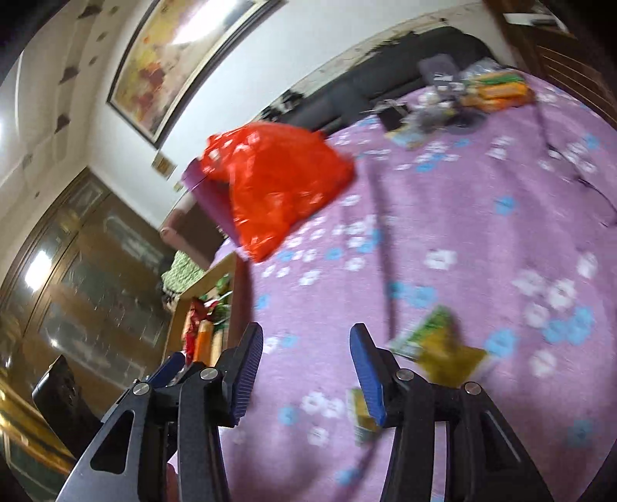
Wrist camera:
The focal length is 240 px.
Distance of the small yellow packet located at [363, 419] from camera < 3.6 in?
No.
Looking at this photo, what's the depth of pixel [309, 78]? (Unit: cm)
126.1 cm.
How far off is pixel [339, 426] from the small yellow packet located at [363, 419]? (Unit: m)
0.025 m.
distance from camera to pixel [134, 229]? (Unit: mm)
2748 mm.
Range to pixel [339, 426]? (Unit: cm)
16.3 cm.
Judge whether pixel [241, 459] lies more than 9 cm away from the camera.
Yes.
